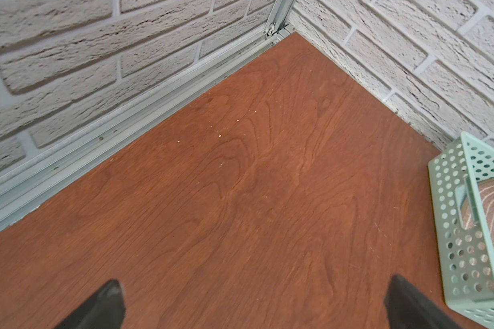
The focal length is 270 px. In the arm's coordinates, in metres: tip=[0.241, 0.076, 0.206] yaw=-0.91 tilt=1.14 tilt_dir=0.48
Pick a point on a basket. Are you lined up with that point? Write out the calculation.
Basket: at (451, 202)
Spot straight below the gripper: (181, 320)
Error right in the image ~ 0.372 m
Error up in the image ~ 0.143 m
Image right, in the arm's axes = (cos(yaw), sin(yaw)) = (cos(-0.91), sin(-0.91)) = (0.614, -0.790)
Image up, in the arm's axes = (-sin(yaw), cos(yaw)) = (0.790, 0.614)
Move = error right * image right + error up * image up = 0.372 * (0.614, -0.790) + 0.143 * (0.790, 0.614) = (0.341, -0.206) m
Goal = tip + move = (0.241, 0.076) + (0.341, -0.206) = (0.582, -0.130) m
Distance to move = sqrt(0.341**2 + (-0.206)**2) = 0.398 m
Lined up (within 0.02 m)? 0.398 >= 0.02, so no
